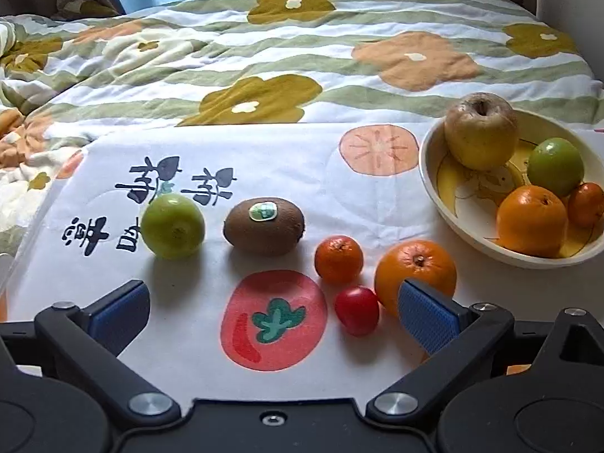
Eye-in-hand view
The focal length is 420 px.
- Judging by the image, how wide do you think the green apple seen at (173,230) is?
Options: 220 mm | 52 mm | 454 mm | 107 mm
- 52 mm
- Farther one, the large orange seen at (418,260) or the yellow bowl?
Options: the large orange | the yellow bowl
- the yellow bowl
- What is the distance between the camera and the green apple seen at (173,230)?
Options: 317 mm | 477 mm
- 317 mm
